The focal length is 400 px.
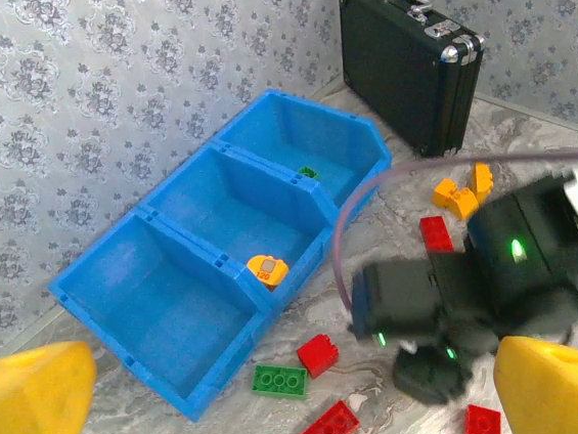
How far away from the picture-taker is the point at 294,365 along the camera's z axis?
0.507m

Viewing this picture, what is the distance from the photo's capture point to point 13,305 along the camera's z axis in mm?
586

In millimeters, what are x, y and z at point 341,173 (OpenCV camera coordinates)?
(90, -75, 692)

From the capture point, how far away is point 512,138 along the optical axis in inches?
27.00

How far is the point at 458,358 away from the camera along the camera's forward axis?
34.0 cm

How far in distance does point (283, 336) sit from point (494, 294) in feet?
1.090

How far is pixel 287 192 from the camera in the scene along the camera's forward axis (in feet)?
1.868

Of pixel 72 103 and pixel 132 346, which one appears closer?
pixel 72 103

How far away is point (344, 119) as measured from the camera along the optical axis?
0.624 metres

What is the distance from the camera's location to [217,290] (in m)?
0.566

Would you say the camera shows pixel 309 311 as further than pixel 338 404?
Yes

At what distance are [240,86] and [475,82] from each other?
0.383 m

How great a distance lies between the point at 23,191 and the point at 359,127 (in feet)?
1.575

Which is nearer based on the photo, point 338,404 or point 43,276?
point 338,404

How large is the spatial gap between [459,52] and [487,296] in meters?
0.360

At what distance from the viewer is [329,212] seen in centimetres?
55.5

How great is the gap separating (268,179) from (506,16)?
0.537 meters

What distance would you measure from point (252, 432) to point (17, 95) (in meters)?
0.482

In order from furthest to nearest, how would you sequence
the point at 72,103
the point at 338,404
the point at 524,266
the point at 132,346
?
the point at 132,346
the point at 72,103
the point at 338,404
the point at 524,266

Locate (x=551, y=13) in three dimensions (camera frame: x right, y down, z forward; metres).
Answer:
(0.439, -0.339, 0.660)

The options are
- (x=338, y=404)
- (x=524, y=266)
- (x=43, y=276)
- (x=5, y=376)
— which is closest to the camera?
(x=5, y=376)

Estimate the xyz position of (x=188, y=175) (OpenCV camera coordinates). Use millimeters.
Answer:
(-152, -63, 607)

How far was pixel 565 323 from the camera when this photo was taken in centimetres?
23.7
